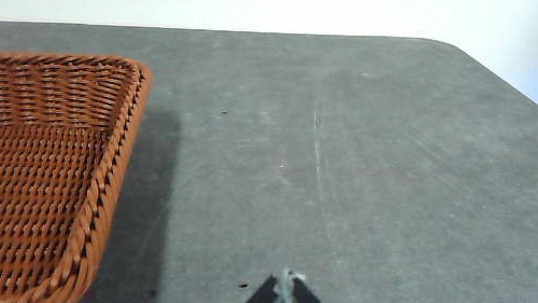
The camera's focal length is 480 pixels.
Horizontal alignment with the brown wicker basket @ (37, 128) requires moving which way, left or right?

Left.

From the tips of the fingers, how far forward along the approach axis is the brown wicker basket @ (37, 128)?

About 269 millimetres.

